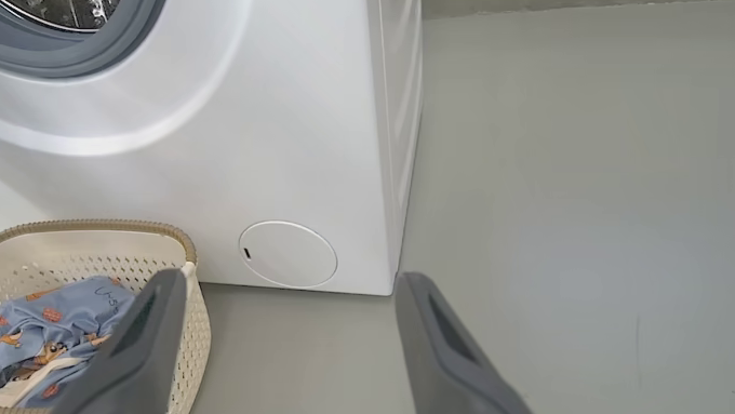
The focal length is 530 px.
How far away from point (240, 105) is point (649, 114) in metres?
0.58

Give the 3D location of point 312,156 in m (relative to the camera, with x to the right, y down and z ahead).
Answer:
(-0.045, -0.042, 0.441)

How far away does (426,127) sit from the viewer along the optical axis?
0.80 meters

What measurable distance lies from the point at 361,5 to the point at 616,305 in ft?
1.22

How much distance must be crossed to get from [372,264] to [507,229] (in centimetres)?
19.0

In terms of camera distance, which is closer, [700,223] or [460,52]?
[700,223]

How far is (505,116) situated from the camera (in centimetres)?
79.9

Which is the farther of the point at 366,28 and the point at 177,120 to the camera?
the point at 177,120

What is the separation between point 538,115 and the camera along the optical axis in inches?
31.02

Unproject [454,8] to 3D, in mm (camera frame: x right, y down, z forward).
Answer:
(161, -374, 1031)

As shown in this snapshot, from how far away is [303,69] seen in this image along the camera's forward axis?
1.275 ft

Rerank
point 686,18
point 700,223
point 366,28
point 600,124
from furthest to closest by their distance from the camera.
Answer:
point 686,18 → point 600,124 → point 700,223 → point 366,28

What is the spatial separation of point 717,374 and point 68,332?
0.57m

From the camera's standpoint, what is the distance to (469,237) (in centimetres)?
62.6

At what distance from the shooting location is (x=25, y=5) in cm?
46.7

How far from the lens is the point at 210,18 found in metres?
0.39

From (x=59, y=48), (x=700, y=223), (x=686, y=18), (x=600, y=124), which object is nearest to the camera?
(x=59, y=48)

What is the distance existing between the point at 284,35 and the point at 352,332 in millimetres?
307

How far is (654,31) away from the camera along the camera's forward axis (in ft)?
3.05

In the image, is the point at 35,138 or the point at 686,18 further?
the point at 686,18

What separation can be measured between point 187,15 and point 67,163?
21.7 cm

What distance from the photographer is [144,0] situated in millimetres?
384

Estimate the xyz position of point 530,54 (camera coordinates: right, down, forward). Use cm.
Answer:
(26.3, -25.1, 92.4)
